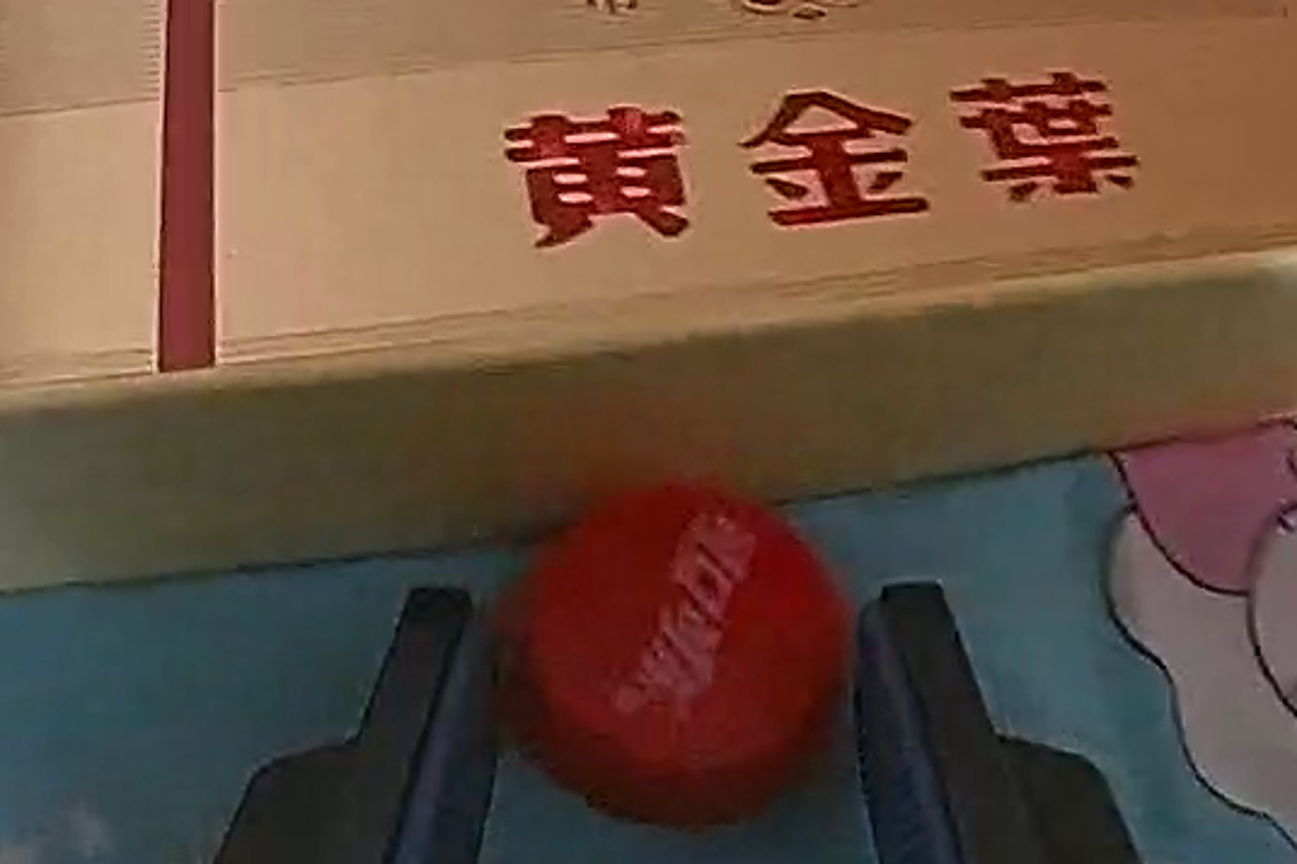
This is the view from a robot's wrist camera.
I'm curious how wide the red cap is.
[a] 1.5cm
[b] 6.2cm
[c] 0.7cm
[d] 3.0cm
d
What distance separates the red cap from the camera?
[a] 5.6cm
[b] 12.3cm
b
